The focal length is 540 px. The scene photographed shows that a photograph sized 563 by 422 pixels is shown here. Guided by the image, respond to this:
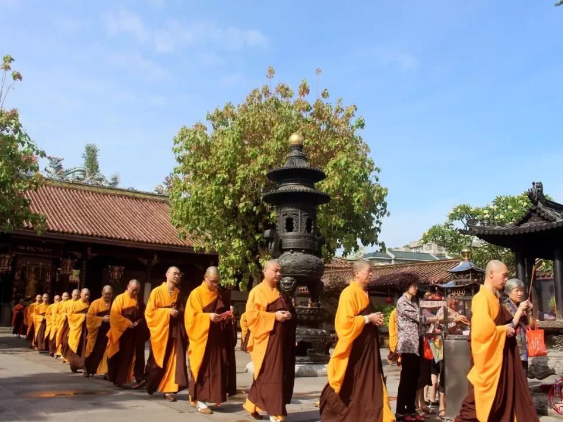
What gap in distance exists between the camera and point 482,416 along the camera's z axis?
4453mm

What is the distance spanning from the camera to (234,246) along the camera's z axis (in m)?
14.6

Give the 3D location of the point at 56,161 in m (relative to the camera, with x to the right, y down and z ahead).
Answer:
(-10.65, -2.35, 25.34)

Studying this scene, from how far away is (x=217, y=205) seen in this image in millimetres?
14817

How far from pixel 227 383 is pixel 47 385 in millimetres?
3059

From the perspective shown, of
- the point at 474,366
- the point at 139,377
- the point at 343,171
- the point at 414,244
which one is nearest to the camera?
the point at 474,366

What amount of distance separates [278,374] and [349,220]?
10.3 metres

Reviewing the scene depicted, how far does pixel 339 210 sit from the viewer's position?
15.1m

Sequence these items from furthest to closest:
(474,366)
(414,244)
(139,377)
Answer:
(414,244)
(139,377)
(474,366)

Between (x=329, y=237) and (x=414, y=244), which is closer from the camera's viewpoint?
(x=329, y=237)

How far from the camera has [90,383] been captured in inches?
322

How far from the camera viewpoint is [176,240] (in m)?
20.7

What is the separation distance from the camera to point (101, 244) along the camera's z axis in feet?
62.9

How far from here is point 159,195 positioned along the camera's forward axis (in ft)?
85.1

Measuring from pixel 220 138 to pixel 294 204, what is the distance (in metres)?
5.22

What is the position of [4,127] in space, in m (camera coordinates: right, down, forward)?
(-7.28, -2.20, 14.04)

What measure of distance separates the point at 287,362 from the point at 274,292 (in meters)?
0.74

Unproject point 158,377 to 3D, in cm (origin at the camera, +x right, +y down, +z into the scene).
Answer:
(-155, 209, 674)

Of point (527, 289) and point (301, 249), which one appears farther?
point (301, 249)

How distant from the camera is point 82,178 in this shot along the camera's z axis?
81.5 ft

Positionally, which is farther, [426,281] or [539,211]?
[426,281]

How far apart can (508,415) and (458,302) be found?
1957 millimetres

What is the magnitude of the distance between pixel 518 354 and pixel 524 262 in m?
5.20
